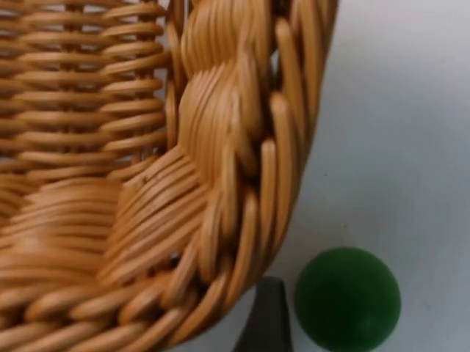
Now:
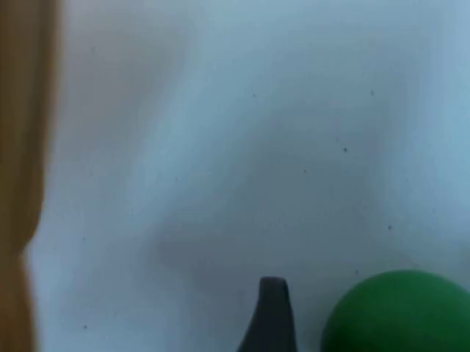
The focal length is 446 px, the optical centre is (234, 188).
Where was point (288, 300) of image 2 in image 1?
on the gripper
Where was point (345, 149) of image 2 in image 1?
[325, 178]
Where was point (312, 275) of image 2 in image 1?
[294, 253]
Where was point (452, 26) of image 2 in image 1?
[399, 114]
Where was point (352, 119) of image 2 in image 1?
[331, 160]
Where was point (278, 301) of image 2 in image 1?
on the gripper
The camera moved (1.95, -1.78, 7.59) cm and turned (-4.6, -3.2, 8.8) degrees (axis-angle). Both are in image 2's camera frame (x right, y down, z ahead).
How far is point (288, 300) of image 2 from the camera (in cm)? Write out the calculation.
Match in image 1: it moves with the camera, so can't triangulate
Depth ≈ 10.3 cm
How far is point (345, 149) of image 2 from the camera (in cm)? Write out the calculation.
Match in image 1: (325, 178)
Lens distortion: small
With the camera's turn undone = (325, 178) rotated by (4.6, 3.2, -8.8) degrees = (346, 126)
Disparity in y = 126 − 149 = -23 px
Pixels from centre = 126 − 188 = -62 px
Depth = (focal length × move down − pixels from centre × move ahead) / disparity = (446 × (-1.78) − (-62) × 7.59) / (-23) = (-793.88 − (-470.58)) / (-23) = -323.3 / (-23) = 14.1 cm
